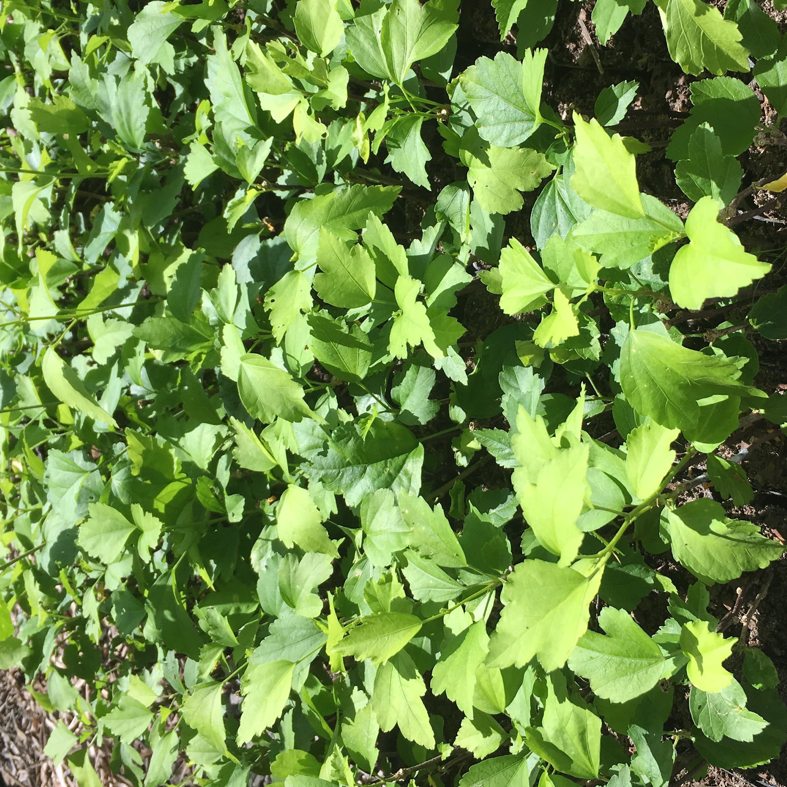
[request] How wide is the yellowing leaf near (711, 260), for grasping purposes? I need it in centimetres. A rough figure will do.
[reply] The yellowing leaf near (711, 260): about 3 cm.
